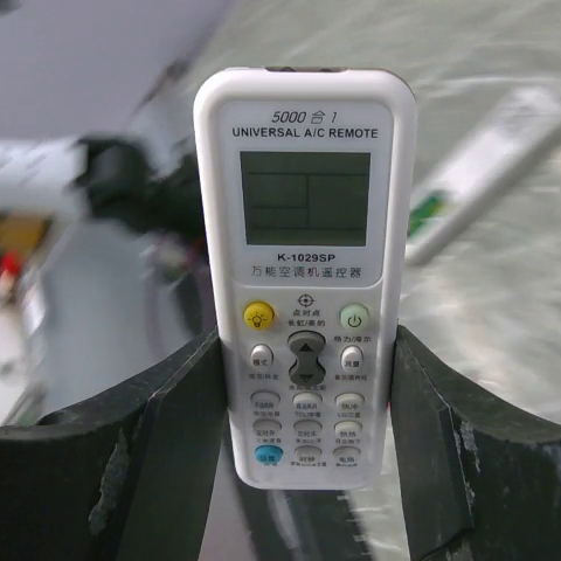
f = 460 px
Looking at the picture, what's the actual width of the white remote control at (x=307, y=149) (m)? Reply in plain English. The white remote control at (x=307, y=149) measures 0.047 metres across.
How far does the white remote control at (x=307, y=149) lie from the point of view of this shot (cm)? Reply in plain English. The white remote control at (x=307, y=149) appears at a camera distance of 10.0 centimetres.
